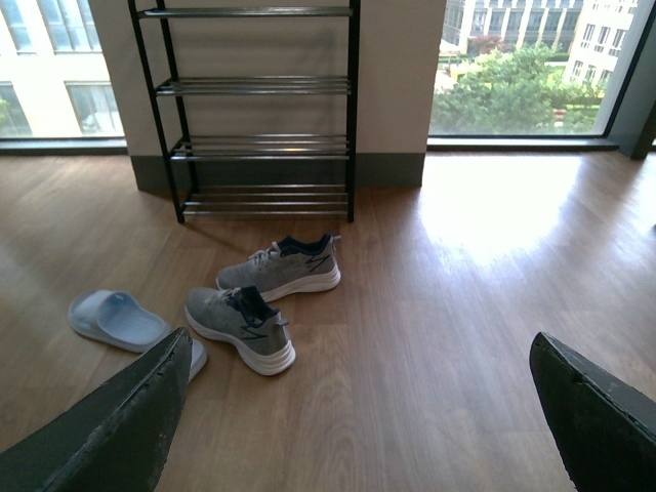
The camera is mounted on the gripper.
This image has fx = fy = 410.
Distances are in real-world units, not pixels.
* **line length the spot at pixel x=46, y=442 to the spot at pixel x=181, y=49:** 1.175m
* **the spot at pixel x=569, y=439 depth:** 0.084m
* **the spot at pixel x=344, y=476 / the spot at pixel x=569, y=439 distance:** 0.565m
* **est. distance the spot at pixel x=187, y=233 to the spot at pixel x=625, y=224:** 1.246m
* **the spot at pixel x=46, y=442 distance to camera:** 0.063m
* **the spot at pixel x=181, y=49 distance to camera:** 1.046m
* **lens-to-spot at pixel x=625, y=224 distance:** 1.168m
